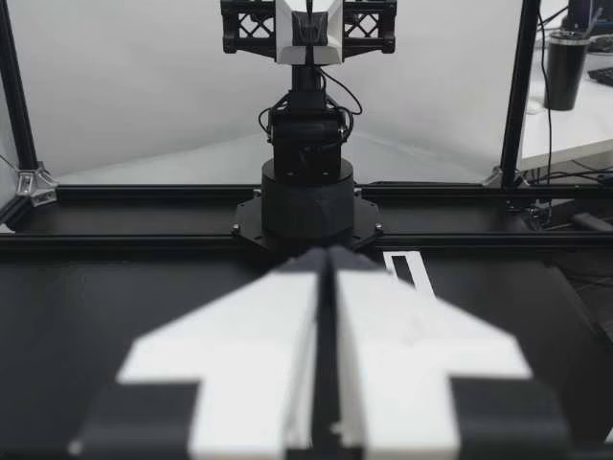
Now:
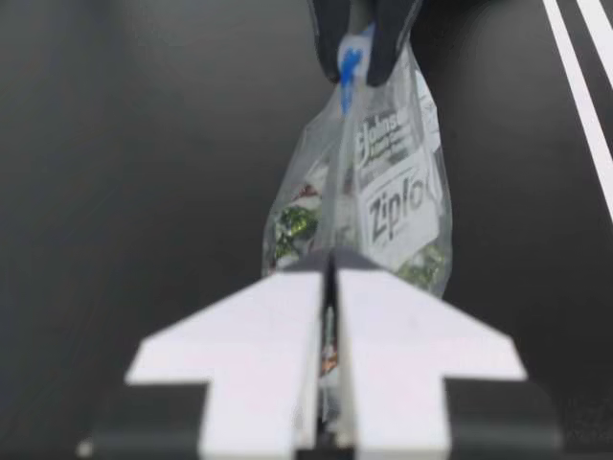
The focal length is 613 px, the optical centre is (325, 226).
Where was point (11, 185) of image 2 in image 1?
out of view
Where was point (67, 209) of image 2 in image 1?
out of view
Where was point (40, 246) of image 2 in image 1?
out of view
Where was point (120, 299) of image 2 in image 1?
out of view
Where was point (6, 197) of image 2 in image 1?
out of view
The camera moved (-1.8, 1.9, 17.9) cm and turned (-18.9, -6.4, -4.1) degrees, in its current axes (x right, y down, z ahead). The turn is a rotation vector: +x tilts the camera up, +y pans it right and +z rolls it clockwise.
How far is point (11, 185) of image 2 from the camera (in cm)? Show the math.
In image 1: out of view, so can't triangulate
Depth by eye ≈ 34.5 cm
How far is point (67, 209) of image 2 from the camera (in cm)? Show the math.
In image 1: out of view, so can't triangulate
Depth by eye ≈ 33.1 cm
